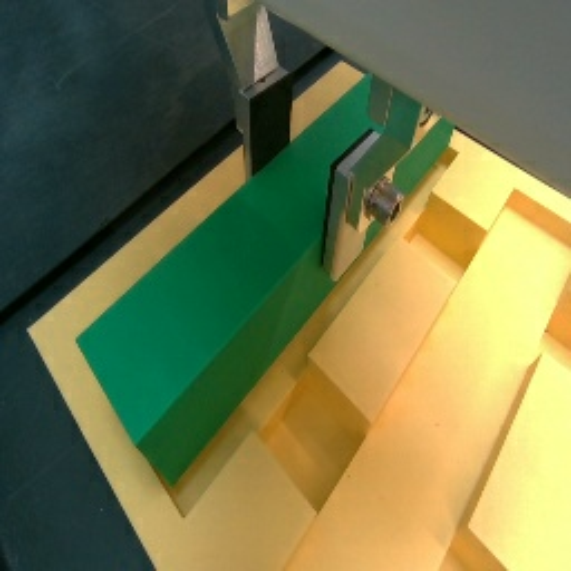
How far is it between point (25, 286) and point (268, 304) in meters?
0.189

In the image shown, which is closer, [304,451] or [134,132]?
[304,451]

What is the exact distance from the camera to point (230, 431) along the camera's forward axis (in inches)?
5.72

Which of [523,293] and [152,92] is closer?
[523,293]

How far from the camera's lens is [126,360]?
107mm

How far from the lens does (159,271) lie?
122 millimetres

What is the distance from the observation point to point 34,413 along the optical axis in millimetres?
195

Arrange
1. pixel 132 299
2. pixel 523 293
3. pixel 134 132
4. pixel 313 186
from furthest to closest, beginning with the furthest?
pixel 134 132 > pixel 523 293 > pixel 313 186 > pixel 132 299

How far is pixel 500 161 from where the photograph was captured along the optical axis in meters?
0.201

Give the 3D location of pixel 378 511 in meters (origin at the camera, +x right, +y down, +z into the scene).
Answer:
(0.037, 0.063, 0.130)

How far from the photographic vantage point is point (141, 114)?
0.845 feet

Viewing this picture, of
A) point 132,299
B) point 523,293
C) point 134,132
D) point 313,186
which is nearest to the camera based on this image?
point 132,299

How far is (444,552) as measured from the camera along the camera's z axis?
124 millimetres

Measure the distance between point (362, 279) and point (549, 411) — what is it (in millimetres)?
86

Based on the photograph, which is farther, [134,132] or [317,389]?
[134,132]

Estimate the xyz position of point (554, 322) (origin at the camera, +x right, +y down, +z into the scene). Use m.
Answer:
(0.138, 0.013, 0.173)

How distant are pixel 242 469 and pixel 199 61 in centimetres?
24.6

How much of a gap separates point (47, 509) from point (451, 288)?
0.699 feet

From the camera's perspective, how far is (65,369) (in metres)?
0.148

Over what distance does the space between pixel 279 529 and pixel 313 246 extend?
0.076 m

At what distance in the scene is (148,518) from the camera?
12.2cm

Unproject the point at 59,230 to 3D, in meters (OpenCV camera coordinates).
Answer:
(-0.147, -0.029, 0.232)

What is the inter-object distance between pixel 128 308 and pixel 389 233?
137 millimetres
